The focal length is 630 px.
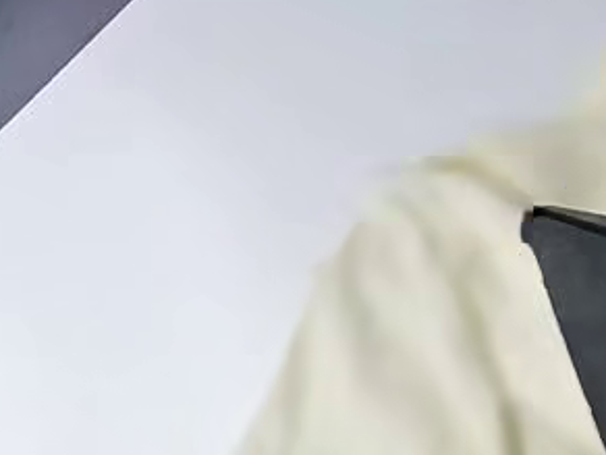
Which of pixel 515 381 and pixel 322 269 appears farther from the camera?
pixel 322 269

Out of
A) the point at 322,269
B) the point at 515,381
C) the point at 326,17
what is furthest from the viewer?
the point at 326,17

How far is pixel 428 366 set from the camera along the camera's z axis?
0.191 metres

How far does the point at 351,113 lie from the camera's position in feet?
0.933

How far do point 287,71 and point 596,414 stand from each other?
27.6 centimetres

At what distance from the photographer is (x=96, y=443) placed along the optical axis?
274 millimetres

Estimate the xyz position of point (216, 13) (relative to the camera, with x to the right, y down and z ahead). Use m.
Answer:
(-0.060, -0.149, 0.430)

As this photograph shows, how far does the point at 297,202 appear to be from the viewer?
0.276m

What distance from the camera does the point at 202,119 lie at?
368mm

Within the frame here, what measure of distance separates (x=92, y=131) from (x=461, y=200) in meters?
0.332

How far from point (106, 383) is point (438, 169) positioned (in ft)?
0.591

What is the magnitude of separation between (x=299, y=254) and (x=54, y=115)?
37.6cm

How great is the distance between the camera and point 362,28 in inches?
12.36

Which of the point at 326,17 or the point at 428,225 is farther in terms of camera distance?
the point at 326,17

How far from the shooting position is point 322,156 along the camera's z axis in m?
0.281

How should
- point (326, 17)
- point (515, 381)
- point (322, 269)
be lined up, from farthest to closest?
1. point (326, 17)
2. point (322, 269)
3. point (515, 381)

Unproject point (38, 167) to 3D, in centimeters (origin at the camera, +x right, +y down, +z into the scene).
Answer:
(-21.6, -4.9, 49.8)

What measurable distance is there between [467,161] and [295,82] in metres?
0.129

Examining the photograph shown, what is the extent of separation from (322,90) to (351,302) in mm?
127

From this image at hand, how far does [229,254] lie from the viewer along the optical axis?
0.286 meters

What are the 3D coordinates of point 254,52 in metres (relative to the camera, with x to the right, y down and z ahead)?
(-0.029, -0.104, 0.370)

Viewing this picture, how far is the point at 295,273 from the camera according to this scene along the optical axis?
0.826 feet

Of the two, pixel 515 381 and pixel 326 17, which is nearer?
pixel 515 381
